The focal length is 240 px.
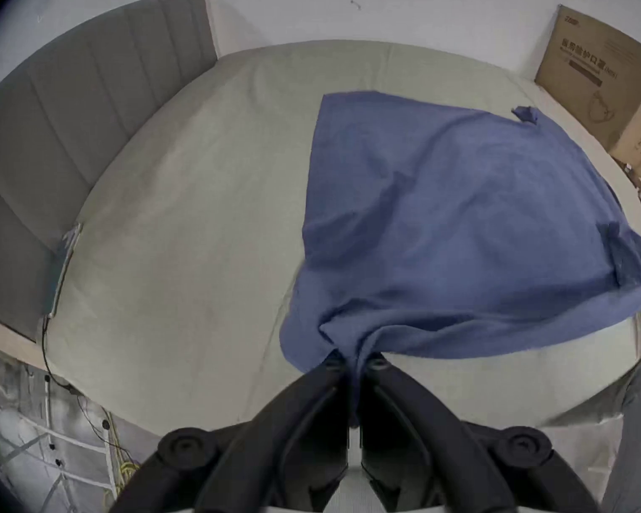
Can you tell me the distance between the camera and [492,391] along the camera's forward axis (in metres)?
0.149

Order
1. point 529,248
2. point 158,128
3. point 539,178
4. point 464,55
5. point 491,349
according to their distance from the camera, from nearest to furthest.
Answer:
point 491,349 < point 529,248 < point 539,178 < point 158,128 < point 464,55

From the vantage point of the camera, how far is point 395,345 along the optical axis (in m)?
0.170

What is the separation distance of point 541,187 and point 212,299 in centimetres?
43.5

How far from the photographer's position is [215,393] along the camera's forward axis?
165 millimetres

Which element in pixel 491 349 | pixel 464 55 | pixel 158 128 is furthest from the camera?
pixel 464 55

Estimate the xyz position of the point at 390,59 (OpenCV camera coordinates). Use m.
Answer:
(0.184, -0.583, 0.525)

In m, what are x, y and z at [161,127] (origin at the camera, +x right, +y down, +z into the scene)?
(-0.370, -0.283, 0.415)

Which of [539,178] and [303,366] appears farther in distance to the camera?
[539,178]

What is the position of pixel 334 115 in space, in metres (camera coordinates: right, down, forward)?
(0.018, -0.227, 0.342)

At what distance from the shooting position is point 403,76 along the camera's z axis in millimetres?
441

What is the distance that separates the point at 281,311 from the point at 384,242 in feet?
0.364

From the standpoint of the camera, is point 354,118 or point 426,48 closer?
point 354,118

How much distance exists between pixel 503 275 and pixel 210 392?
0.284m

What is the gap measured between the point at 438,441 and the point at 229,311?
189mm

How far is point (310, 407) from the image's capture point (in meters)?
0.068

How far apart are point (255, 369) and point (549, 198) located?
1.340 ft

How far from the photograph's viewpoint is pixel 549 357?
14.7cm

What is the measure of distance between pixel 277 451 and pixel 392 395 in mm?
42

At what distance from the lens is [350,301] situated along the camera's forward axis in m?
0.187

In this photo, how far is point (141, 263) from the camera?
232 mm

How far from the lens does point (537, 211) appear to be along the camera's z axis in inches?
8.36

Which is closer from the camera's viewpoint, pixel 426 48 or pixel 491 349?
pixel 491 349
